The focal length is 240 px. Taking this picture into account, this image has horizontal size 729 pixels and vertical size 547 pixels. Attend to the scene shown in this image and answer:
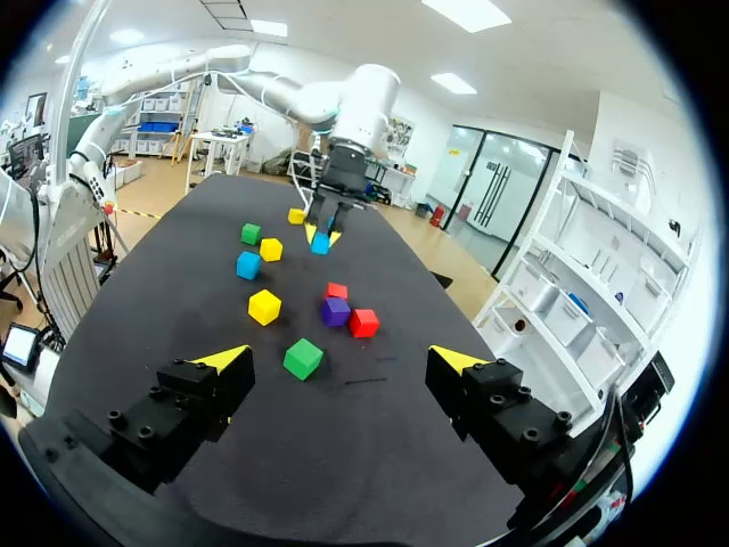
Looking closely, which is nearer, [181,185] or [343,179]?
[343,179]

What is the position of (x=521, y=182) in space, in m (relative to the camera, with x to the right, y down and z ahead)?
(2.647, -1.264, 2.839)

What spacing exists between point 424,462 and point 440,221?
4987 millimetres

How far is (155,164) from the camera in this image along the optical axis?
2.828 metres

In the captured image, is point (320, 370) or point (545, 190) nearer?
point (320, 370)

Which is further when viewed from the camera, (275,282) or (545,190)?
(545,190)

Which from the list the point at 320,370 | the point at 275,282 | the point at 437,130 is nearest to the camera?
the point at 320,370

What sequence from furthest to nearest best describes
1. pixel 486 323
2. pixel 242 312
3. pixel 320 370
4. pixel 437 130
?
1. pixel 437 130
2. pixel 486 323
3. pixel 242 312
4. pixel 320 370

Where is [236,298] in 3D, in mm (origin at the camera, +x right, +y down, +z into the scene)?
(-161, 47, 318)

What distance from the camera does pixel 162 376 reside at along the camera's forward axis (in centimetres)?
5.6

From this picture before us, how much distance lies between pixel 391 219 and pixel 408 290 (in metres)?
3.530

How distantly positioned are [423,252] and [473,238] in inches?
57.83

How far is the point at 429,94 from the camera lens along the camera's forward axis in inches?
149.96

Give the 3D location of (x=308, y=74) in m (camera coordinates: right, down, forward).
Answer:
(-0.749, -3.542, 3.393)

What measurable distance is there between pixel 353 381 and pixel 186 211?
20.28 inches

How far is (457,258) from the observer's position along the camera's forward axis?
3464mm

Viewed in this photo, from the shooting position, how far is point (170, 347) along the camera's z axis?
0.207 meters

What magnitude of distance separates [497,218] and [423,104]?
286.4 cm

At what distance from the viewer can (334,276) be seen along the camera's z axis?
458 millimetres

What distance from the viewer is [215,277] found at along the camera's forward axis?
0.335 m

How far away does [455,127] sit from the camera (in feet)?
14.480

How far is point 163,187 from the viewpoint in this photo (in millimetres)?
2245

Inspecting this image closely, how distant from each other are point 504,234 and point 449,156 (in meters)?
2.425
